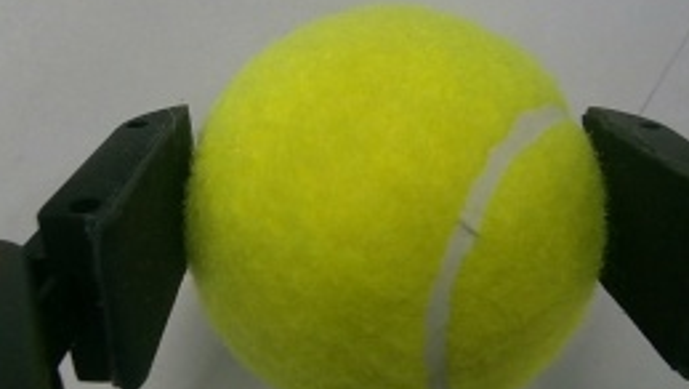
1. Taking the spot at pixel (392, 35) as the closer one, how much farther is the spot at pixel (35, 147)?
About 4.4 centimetres.
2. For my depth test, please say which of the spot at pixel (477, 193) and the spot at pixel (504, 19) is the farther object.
It would be the spot at pixel (504, 19).
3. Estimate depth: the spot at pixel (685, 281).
8.1 centimetres or so.
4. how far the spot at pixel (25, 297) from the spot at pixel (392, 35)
Best guess: 5.9 centimetres.
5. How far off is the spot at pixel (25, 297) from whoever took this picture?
Maybe 6.6 centimetres.
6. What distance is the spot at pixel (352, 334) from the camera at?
Estimated at 7.8 centimetres.
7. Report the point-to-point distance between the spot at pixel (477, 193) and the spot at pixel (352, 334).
Roughly 2.5 centimetres.
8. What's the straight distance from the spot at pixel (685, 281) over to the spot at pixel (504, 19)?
About 8.5 centimetres apart.
